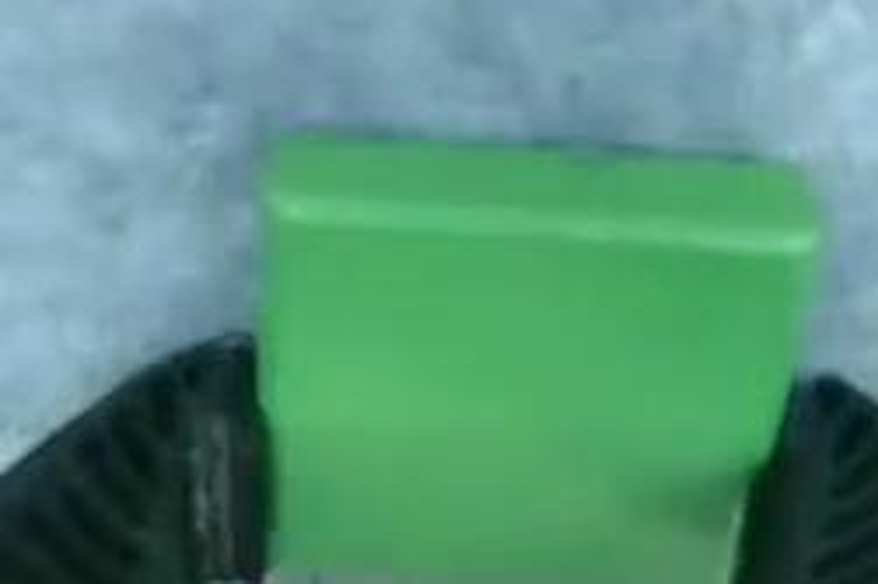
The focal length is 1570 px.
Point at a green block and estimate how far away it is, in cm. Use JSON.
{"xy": [533, 358], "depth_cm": 9.8}
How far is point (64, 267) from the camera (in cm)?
10.9
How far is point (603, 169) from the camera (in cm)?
9.7
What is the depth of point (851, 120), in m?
0.100
